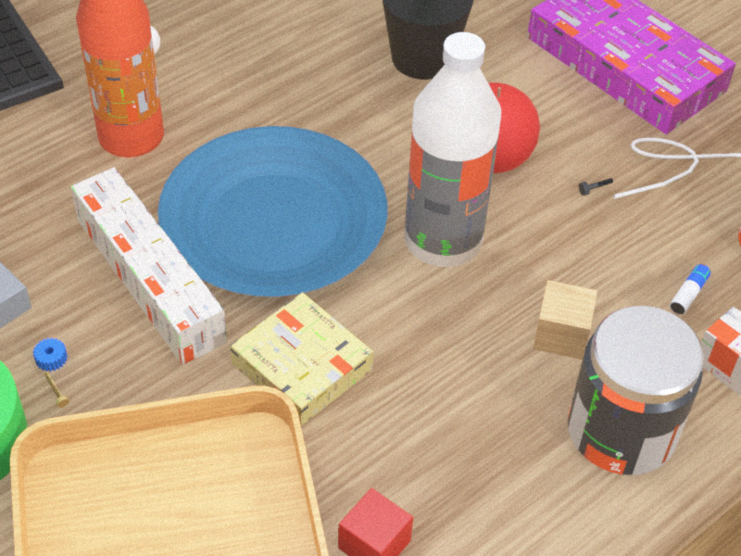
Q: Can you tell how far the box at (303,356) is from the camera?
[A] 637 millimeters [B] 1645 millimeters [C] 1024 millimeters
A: [C]
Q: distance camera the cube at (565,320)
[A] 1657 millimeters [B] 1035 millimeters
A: [B]
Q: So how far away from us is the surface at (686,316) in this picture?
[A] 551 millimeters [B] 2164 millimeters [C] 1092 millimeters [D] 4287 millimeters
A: [C]
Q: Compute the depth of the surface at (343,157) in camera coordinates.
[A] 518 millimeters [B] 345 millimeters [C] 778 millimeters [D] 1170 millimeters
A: [D]
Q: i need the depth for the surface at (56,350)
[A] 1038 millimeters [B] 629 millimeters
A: [A]
